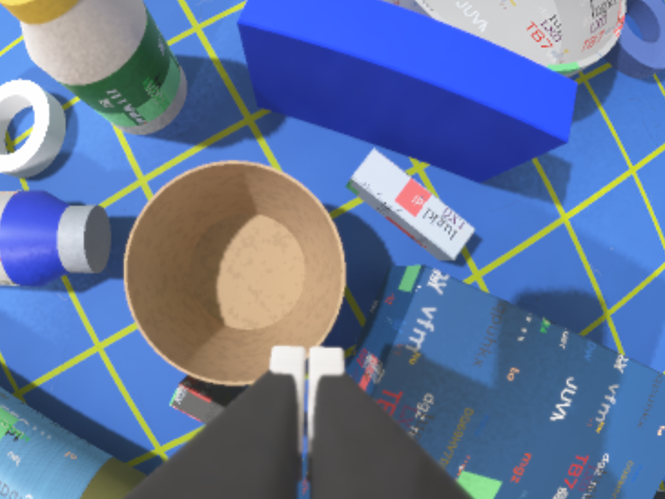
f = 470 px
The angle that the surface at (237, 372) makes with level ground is 81 degrees.
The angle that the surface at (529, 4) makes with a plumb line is 90 degrees.
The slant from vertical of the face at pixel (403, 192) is 90 degrees.
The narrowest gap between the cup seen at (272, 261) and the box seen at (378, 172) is 0.03 m.
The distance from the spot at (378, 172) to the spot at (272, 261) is 0.06 m.
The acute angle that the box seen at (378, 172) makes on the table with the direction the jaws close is 36 degrees.
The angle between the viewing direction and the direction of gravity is 5 degrees.
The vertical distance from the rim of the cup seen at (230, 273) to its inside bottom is 0.05 m.
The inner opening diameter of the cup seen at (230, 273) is 0.08 m.
